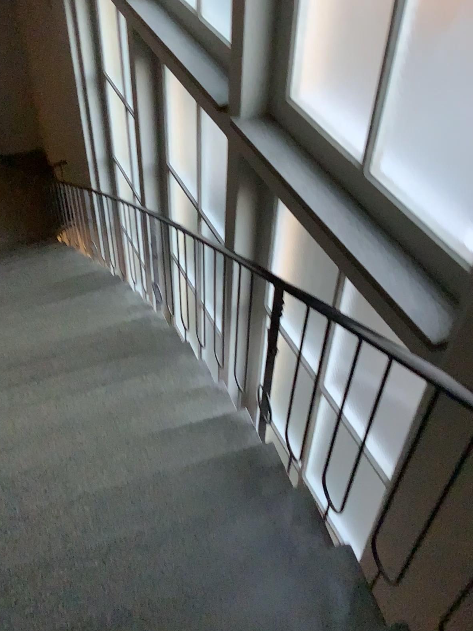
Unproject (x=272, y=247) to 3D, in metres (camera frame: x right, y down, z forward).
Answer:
(0.18, -0.35, 3.26)

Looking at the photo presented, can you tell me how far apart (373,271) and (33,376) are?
252 centimetres

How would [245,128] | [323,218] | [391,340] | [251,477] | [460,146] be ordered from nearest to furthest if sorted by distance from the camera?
[460,146], [391,340], [323,218], [251,477], [245,128]

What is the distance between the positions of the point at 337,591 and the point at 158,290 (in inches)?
123

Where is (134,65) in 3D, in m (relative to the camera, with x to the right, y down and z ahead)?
(-0.71, -1.75, 4.36)

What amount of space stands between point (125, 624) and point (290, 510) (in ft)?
2.45

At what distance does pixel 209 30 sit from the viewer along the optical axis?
3467 millimetres

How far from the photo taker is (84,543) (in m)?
2.28

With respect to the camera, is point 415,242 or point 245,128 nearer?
point 415,242

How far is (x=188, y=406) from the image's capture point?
3.28 meters

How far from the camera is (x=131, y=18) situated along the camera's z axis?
13.2ft

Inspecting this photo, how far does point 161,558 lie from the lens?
7.18 feet

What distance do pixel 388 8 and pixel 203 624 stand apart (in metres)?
1.99

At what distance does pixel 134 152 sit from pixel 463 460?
3.65 meters

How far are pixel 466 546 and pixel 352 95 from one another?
1611 millimetres

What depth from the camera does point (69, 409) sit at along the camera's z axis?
342 cm

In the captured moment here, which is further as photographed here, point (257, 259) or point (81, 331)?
point (81, 331)

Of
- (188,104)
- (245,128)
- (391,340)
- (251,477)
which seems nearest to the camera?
(391,340)

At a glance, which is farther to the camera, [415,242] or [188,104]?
[188,104]

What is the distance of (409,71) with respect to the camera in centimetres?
204

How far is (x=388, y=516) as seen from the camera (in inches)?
93.0

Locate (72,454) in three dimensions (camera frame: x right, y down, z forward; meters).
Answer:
(-0.76, 0.64, 2.94)

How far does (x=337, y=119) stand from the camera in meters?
2.53
